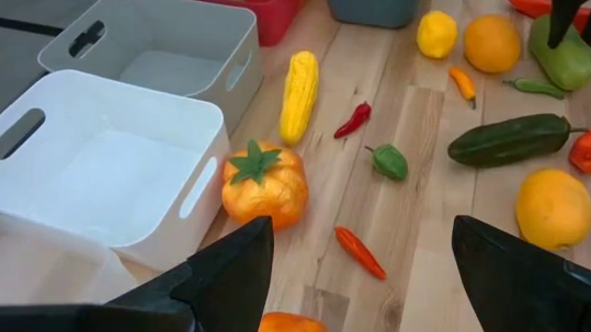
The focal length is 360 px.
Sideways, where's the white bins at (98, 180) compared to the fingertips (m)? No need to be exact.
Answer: left 0.25 m
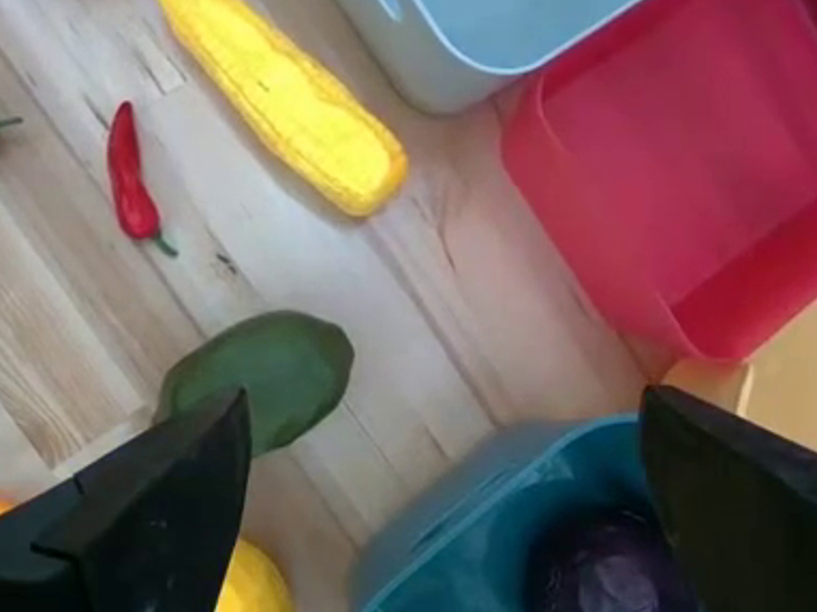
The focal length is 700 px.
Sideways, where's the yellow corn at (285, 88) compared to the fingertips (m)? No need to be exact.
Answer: left 0.05 m
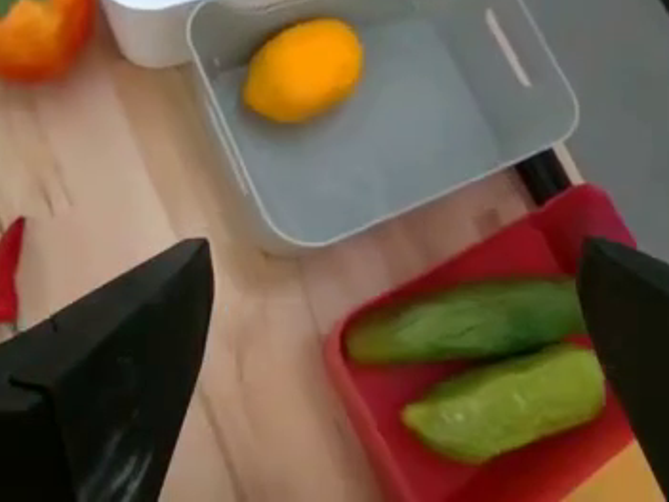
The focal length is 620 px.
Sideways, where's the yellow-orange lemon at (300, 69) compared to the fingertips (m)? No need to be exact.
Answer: left 0.03 m
